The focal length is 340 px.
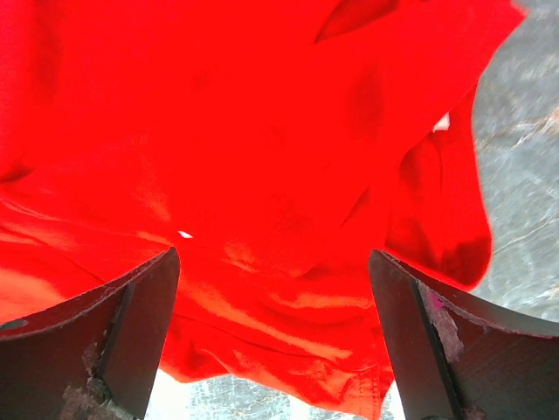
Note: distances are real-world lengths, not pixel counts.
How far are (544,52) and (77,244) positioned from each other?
0.762 ft

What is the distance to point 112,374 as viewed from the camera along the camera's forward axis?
3.51 inches

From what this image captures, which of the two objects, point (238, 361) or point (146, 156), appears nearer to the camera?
point (146, 156)

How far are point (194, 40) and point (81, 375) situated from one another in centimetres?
11.8

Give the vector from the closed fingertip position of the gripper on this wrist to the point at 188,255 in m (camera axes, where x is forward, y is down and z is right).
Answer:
(0.009, 0.000, -0.040)

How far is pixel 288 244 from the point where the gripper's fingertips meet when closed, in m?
0.009

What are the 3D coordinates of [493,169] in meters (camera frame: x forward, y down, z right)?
(0.172, -0.021, 0.110)

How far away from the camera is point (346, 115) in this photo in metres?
0.14

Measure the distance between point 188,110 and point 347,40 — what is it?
68 millimetres

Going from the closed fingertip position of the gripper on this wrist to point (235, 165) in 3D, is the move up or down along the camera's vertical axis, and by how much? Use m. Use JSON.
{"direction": "up", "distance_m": 0.040}

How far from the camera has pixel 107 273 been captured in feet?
0.54

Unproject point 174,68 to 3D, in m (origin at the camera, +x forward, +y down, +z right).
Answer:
(0.136, -0.057, -0.041)

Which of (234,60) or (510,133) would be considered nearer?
(234,60)

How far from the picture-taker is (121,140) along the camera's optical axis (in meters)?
0.14

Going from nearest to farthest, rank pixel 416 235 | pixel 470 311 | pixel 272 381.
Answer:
pixel 470 311 < pixel 416 235 < pixel 272 381

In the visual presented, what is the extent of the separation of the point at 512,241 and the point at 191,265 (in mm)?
172

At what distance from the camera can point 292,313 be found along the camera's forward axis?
0.560 ft

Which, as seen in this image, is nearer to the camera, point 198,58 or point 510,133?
point 198,58

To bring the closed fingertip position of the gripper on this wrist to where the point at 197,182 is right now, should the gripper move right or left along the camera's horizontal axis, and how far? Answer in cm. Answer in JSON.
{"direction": "left", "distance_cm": 3.1}

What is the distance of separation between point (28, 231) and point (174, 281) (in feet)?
0.24

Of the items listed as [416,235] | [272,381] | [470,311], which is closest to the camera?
[470,311]

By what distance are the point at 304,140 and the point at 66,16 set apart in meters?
0.10

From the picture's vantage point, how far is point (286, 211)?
0.15 m

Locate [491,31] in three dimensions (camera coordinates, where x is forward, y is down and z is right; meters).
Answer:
(0.134, -0.071, 0.085)

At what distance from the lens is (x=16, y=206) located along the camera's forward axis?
146 millimetres

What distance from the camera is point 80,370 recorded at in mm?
76

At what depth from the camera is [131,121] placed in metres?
0.14
